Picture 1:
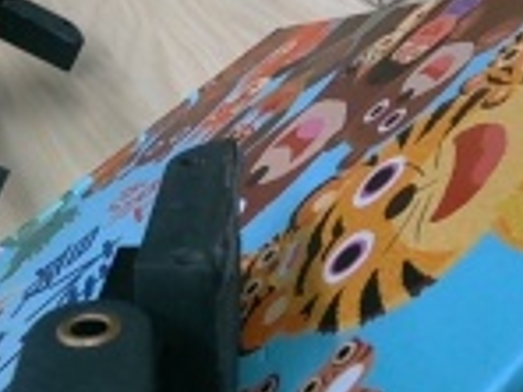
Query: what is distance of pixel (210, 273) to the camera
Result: 8 centimeters
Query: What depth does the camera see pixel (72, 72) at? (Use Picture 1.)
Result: 39 centimeters
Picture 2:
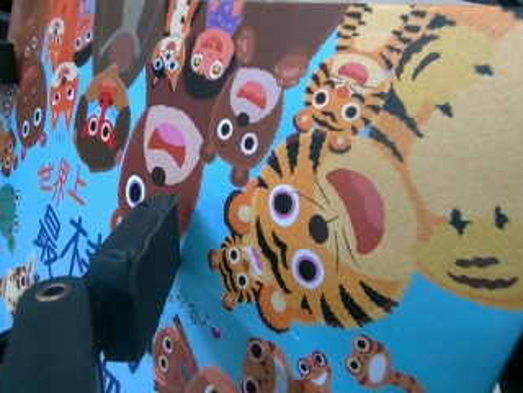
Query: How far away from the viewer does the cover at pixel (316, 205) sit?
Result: 8 centimeters
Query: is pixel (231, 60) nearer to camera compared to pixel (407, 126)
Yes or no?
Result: no
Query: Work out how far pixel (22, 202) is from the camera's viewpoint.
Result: 19 centimeters
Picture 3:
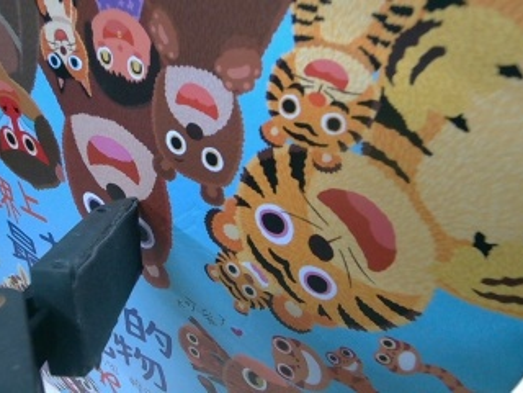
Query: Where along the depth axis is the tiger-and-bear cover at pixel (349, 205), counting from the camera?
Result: 7 centimeters
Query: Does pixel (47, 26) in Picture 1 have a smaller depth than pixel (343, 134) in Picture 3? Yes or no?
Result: no
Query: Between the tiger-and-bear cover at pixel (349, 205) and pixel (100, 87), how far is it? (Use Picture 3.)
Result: 7 centimeters
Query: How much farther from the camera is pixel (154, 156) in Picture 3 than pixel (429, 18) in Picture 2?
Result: 2 centimeters
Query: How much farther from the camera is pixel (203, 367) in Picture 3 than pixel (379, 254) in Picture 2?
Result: 6 centimeters
